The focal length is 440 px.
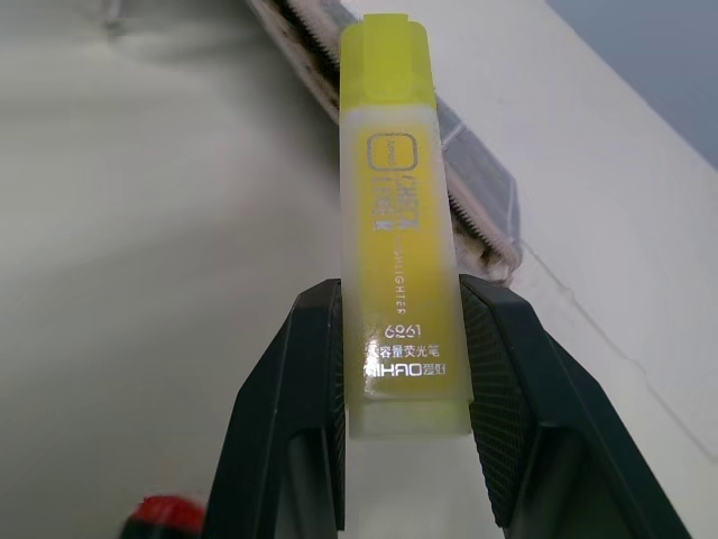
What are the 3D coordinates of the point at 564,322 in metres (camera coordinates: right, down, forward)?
(0.109, 0.028, 0.227)

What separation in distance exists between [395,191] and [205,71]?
0.14m

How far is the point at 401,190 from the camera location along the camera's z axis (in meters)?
0.10

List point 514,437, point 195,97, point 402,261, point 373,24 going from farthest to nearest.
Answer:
point 195,97, point 373,24, point 402,261, point 514,437

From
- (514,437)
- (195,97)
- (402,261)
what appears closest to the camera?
(514,437)

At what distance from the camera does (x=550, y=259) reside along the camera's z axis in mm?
252

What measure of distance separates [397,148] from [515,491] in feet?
0.24

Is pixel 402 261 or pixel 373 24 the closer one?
pixel 402 261

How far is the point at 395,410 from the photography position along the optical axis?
0.258 feet

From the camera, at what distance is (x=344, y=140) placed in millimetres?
107

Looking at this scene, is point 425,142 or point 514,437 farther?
point 425,142

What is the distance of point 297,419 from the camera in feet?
0.20

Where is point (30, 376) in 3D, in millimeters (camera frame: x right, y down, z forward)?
(-82, 27, 112)

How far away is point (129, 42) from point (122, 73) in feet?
0.06

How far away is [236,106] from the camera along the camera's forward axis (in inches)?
7.41

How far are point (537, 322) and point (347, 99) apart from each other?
0.237 feet

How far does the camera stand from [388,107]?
108 mm

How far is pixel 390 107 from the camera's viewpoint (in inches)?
4.27

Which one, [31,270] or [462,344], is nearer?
[462,344]

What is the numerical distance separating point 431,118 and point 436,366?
62 mm

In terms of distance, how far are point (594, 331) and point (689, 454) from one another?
7.1cm

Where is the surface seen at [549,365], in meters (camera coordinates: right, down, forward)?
(0.029, 0.014, 0.064)

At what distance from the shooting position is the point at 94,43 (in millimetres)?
179
